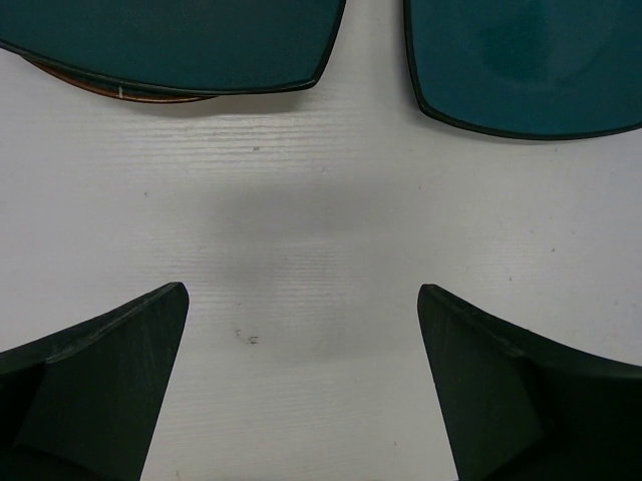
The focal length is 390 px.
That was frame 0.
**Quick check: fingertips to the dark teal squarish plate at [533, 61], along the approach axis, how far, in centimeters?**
Roughly 16.3 cm.

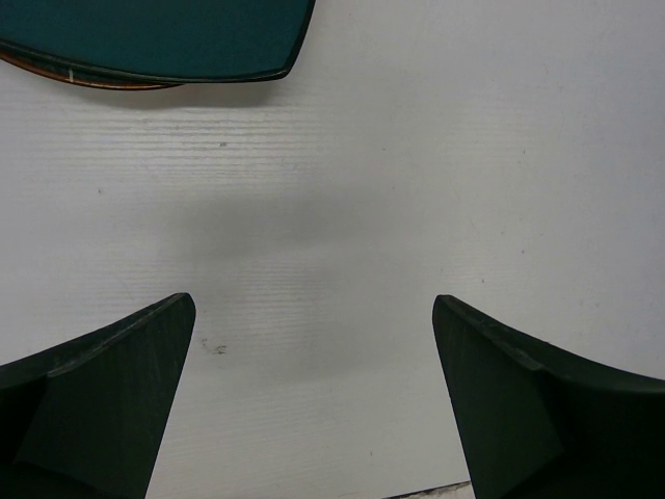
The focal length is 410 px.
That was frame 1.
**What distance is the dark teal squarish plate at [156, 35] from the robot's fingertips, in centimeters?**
Roughly 14.4 cm.

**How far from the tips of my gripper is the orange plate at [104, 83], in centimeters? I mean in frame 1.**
Roughly 14.4 cm.

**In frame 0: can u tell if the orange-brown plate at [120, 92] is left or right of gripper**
Left.

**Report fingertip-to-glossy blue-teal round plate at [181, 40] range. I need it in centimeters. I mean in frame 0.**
Roughly 14.0 cm.

